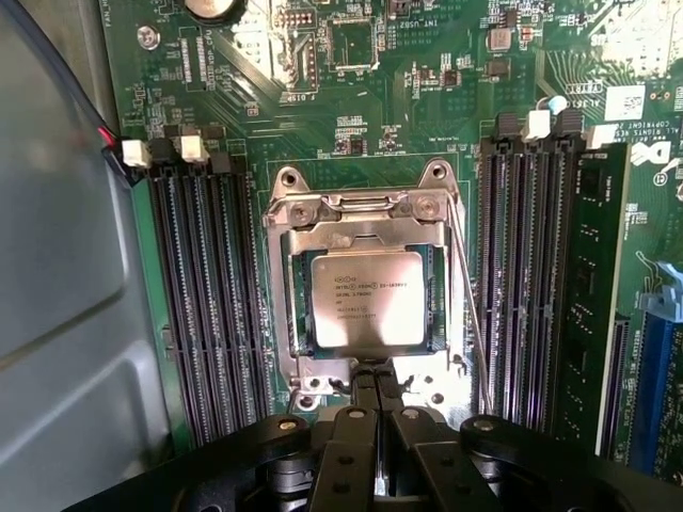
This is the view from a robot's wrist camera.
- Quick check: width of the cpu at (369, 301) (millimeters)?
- My estimate is 43 millimeters.
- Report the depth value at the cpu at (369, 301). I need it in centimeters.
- It's roughly 16.1 centimeters from the lens.
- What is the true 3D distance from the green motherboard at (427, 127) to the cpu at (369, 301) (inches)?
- It comes to 2.7 inches.
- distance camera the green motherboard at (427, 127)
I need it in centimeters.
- It's roughly 15.3 centimeters from the lens.
